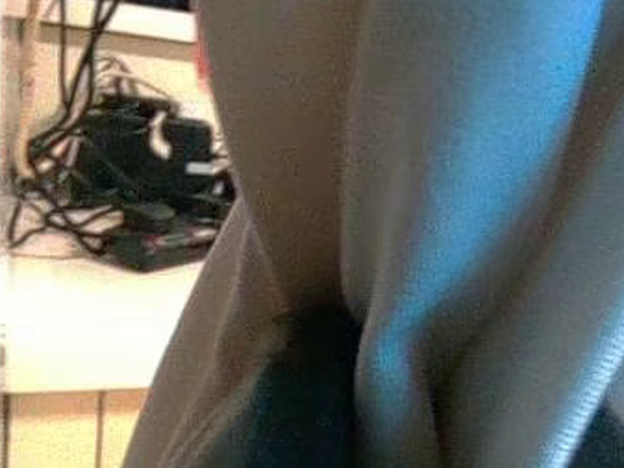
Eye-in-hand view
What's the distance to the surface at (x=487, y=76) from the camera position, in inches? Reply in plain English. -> In this image, the depth of the surface at (x=487, y=76) is roughly 2.4 in.
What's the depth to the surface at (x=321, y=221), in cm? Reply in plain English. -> The surface at (x=321, y=221) has a depth from the camera of 7.9 cm.
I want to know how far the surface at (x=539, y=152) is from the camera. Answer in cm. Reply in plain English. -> The camera is separated from the surface at (x=539, y=152) by 6.2 cm.
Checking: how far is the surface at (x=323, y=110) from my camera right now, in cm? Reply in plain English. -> The distance from the camera to the surface at (x=323, y=110) is 7.4 cm.
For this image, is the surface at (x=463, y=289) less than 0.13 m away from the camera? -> yes
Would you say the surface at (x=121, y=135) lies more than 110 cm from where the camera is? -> no
